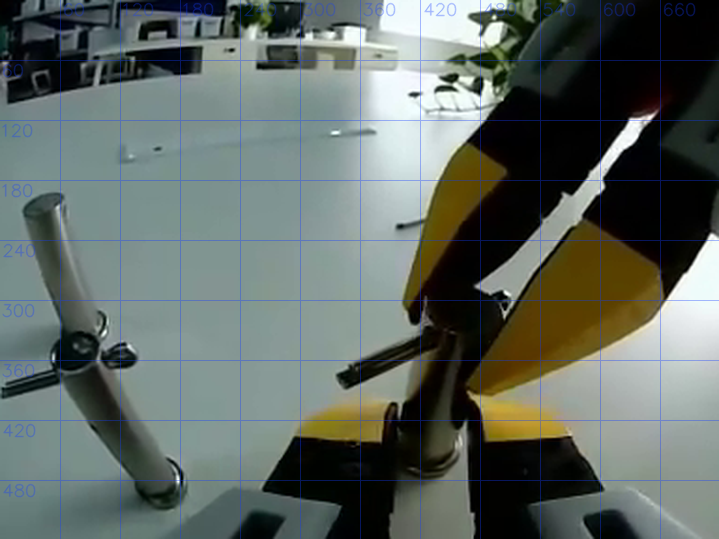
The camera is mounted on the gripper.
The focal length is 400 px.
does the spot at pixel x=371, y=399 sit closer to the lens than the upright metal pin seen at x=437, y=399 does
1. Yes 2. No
2.
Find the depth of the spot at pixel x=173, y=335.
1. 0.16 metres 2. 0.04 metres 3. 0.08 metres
1.
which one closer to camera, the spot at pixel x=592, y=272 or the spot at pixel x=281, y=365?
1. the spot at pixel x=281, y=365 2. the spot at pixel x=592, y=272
2.
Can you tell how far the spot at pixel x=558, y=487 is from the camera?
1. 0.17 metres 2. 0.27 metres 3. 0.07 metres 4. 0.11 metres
3.
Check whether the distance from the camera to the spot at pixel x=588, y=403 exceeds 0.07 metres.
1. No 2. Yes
2.
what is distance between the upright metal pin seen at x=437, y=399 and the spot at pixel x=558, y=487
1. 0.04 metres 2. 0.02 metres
1.
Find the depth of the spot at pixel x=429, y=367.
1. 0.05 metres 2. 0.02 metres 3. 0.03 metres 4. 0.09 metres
4.
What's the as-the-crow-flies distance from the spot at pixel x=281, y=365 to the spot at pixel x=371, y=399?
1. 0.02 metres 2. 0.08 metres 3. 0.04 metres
3.
